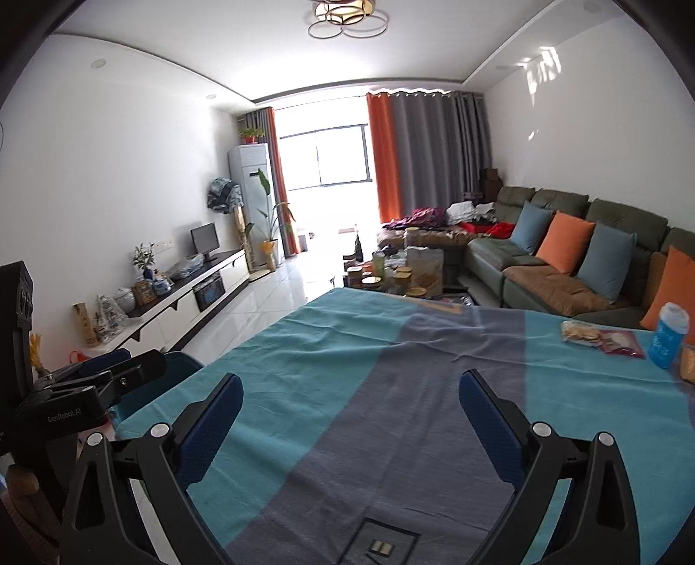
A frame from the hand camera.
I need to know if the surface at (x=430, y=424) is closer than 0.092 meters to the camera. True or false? false
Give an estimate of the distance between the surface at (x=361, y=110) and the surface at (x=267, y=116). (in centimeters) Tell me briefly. Taking depth into account, the surface at (x=361, y=110) and the surface at (x=267, y=116) are 132.0 centimeters apart.
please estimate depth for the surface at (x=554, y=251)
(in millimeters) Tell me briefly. The surface at (x=554, y=251) lies at roughly 1343 millimeters from the camera.
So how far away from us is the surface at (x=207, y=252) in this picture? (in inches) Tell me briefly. The surface at (x=207, y=252) is at a depth of 96.5 inches.
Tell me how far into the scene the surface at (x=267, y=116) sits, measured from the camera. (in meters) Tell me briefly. The surface at (x=267, y=116) is at a depth of 2.940 meters.
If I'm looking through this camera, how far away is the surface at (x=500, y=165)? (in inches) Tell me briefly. The surface at (x=500, y=165) is at a depth of 108.1 inches.
